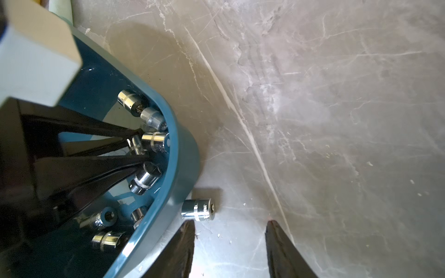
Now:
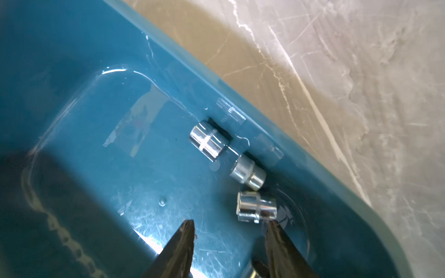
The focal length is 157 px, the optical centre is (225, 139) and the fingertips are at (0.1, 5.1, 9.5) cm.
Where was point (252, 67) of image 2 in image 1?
[172, 55]
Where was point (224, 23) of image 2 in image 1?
[156, 31]
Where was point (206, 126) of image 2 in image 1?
[128, 92]
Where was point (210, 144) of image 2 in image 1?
[128, 102]
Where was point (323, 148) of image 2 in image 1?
[218, 101]
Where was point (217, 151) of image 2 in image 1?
[132, 104]
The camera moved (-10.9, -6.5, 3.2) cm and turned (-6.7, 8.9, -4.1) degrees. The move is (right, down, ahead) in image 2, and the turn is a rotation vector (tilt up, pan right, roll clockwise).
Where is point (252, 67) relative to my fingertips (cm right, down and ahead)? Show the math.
Same point in image 1: (172, 55)
Lens distortion: small
Without the rotation = (172, 55) rotated by (6.7, -8.9, 4.1) degrees = (145, 17)
Shift in x = 145 - 252 = -107 px
Pixels from centre = 145 - 225 = -80 px
Depth = (focal length * move right - pixels from centre * move ahead) / shift = (157 * (-10.9) - (-80) * 3.2) / (-107) = (-1711.3 - (-256)) / (-107) = -1455.3 / (-107) = 13.6 cm
Right of the camera ≈ 2.3 cm
Down from the camera ≈ -5.8 cm
Offset = (right, down, depth) - fingertips = (2.3, -5.8, 13.6) - (0.1, 5.1, 9.5) = (2.2, -10.9, 4.1) cm
Would the fingertips close on that exact spot? no
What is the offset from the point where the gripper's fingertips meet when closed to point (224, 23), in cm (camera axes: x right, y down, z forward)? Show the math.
Same point in image 1: (156, 31)
Lens distortion: small
Without the rotation = (156, 31) rotated by (6.7, -8.9, 4.1) degrees = (126, -17)
Shift in x = 126 - 224 = -98 px
Pixels from centre = 126 - 225 = -99 px
Depth = (focal length * move right - pixels from centre * move ahead) / shift = (157 * (-10.9) - (-99) * 3.2) / (-98) = (-1711.3 - (-316.8)) / (-98) = -1394.5 / (-98) = 14.2 cm
Right of the camera ≈ -0.1 cm
Down from the camera ≈ -9.9 cm
Offset = (right, down, depth) - fingertips = (-0.1, -9.9, 14.2) - (0.1, 5.1, 9.5) = (-0.2, -15.0, 4.7) cm
Would the fingertips close on that exact spot? no
